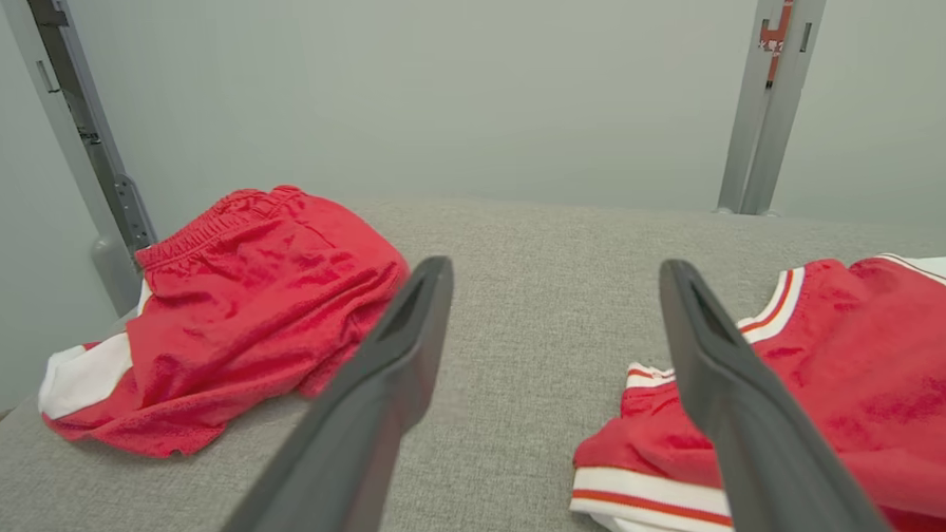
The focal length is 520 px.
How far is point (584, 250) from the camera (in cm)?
37.9
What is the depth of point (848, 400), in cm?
23.8
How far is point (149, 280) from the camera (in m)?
0.33
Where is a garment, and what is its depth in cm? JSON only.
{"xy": [223, 325], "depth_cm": 24.6}
